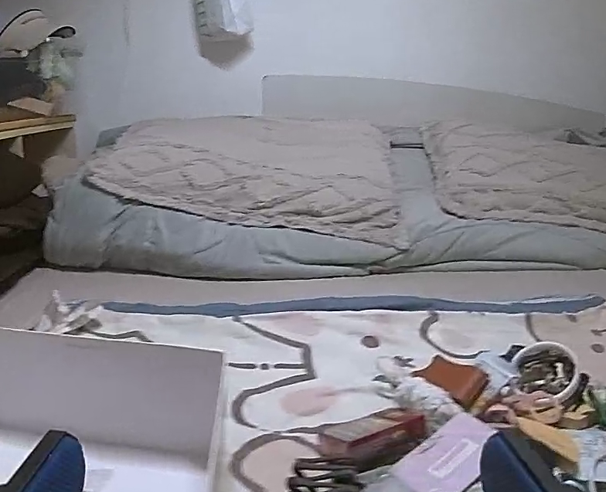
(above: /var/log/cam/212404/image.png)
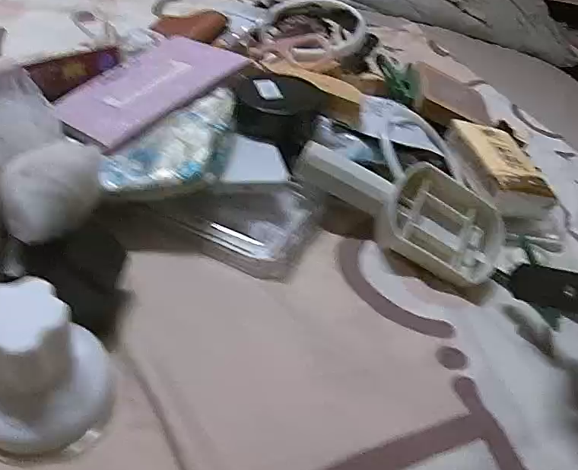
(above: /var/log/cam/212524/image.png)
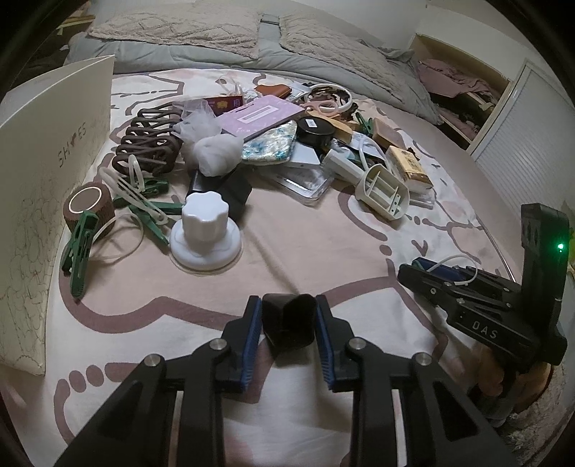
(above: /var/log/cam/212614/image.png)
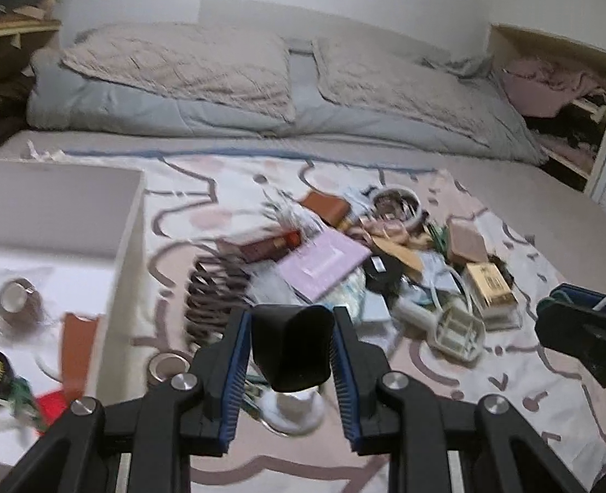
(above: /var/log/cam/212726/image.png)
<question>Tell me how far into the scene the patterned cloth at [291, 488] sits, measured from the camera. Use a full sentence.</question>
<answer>The camera is separated from the patterned cloth at [291, 488] by 19.4 cm.</answer>
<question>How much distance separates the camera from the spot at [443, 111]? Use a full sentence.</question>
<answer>In this image, the depth of the spot at [443, 111] is roughly 106.0 cm.</answer>
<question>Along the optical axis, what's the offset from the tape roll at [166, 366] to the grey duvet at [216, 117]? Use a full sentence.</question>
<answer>In this image, the grey duvet at [216, 117] is behind the tape roll at [166, 366] by roughly 59.5 cm.</answer>
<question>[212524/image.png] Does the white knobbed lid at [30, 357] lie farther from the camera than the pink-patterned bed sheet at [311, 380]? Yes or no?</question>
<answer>No.</answer>
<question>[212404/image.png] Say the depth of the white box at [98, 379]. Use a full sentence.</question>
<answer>From where the picture was taken, the white box at [98, 379] is about 39.6 cm away.</answer>
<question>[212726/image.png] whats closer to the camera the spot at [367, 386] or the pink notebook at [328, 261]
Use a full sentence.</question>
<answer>Of the spot at [367, 386] and the pink notebook at [328, 261], the camera is closer to the spot at [367, 386].</answer>
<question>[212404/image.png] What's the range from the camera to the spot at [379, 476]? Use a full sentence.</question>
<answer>The estimated depth of the spot at [379, 476] from the camera is 31.6 cm.</answer>
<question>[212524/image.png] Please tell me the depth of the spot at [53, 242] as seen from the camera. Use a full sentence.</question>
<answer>The depth at the spot at [53, 242] is 14.3 cm.</answer>
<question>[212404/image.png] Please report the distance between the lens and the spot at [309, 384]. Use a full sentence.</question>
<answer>Seen from the camera, the spot at [309, 384] lies at a depth of 54.9 cm.</answer>
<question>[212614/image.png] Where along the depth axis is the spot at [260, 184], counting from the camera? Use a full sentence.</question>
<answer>The distance between the camera and the spot at [260, 184] comes out to 20.1 cm.</answer>
